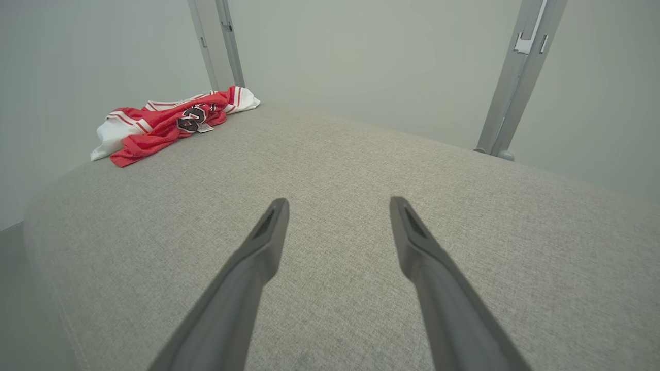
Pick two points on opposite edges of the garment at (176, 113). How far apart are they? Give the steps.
Real size ~ 27.4 cm
Opposite edges: (97, 147), (240, 87)
Size in the image = sqrt((240 - 97)**2 + (147 - 87)**2) = 155 px
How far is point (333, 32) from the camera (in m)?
0.690
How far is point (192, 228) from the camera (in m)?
0.256
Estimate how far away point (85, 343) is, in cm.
17.0
